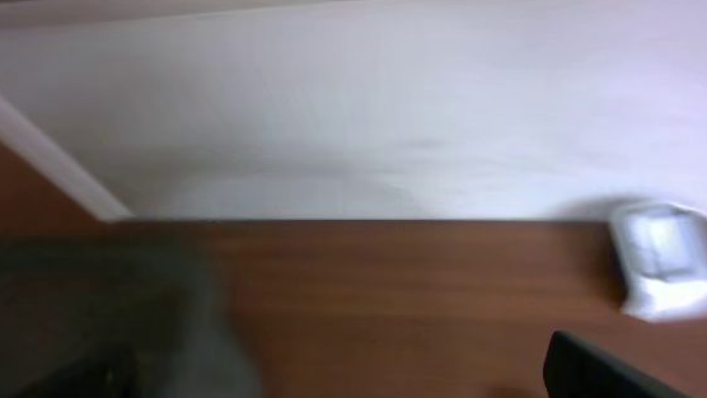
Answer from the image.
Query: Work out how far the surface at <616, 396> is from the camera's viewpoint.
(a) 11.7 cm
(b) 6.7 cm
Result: (b) 6.7 cm
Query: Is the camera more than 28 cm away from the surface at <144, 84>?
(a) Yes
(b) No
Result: (a) Yes
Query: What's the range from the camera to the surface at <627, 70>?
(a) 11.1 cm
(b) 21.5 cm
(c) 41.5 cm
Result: (c) 41.5 cm
